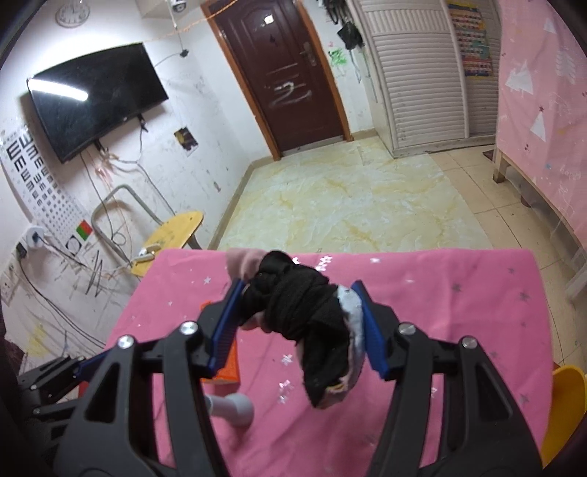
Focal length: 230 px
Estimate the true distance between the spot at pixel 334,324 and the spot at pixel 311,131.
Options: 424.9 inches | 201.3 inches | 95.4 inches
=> 95.4 inches
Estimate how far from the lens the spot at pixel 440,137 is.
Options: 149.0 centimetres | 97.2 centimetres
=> 149.0 centimetres
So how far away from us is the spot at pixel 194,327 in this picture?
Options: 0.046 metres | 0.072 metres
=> 0.072 metres
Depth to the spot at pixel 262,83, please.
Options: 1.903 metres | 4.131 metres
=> 1.903 metres
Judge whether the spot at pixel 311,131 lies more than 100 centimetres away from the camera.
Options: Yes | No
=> Yes
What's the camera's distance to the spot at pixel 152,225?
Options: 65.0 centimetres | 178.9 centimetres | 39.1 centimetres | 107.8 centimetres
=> 107.8 centimetres
